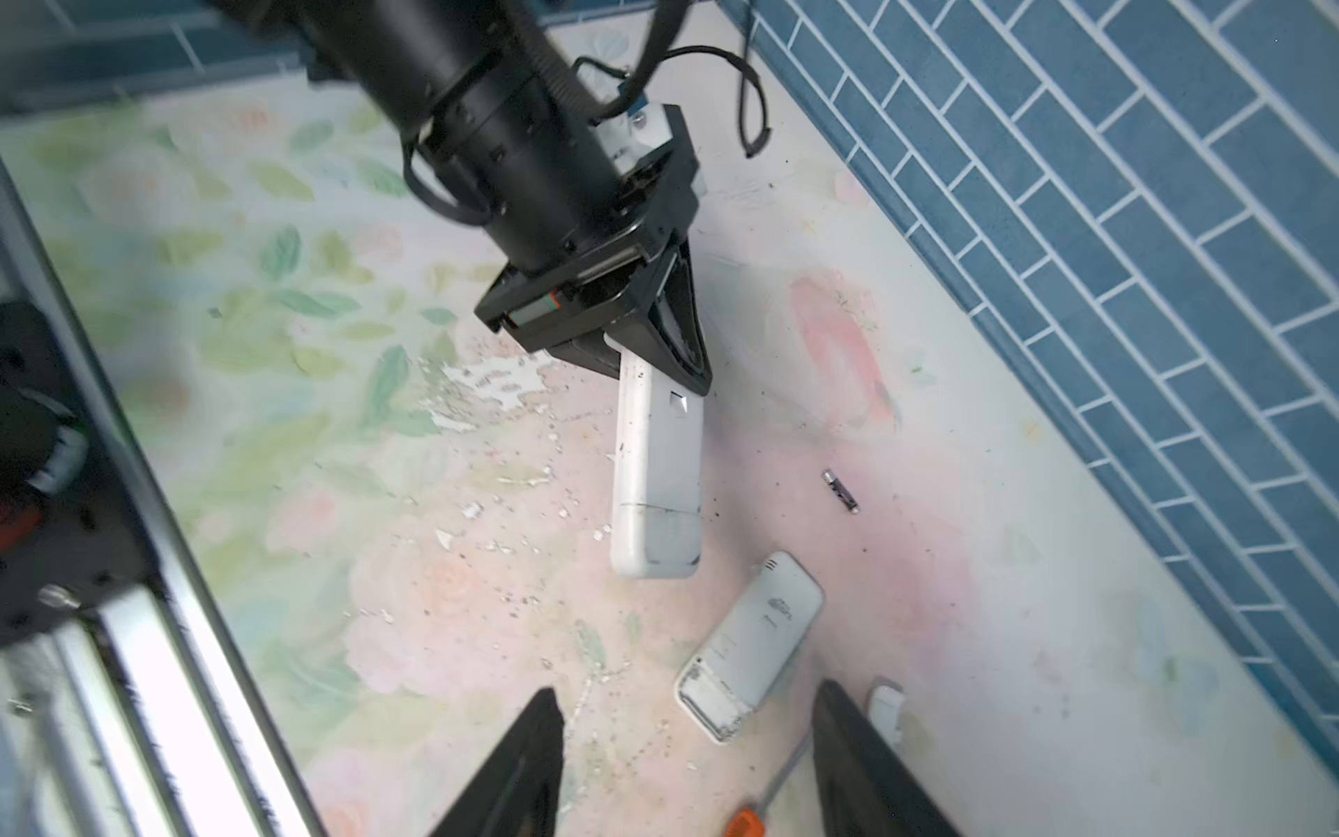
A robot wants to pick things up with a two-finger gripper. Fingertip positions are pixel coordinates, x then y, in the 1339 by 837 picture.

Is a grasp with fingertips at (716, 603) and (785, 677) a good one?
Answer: Yes

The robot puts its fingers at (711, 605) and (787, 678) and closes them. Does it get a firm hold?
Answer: Yes

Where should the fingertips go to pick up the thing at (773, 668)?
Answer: [[720, 595], [791, 670]]

